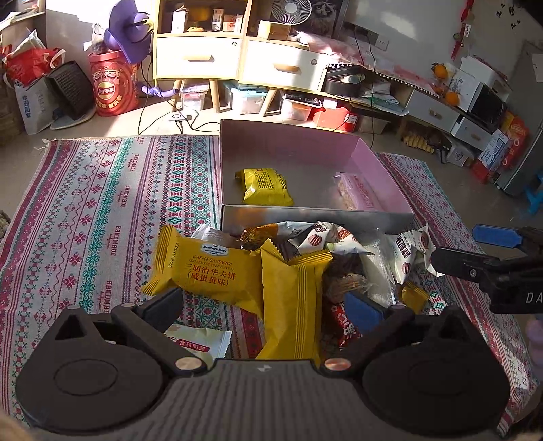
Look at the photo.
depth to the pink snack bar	321 millimetres
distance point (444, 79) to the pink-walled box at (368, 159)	1551 millimetres
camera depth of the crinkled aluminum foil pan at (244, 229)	No crinkled aluminum foil pan visible
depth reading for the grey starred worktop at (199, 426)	Not in frame
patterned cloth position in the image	(85, 210)
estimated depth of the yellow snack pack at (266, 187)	281 millimetres
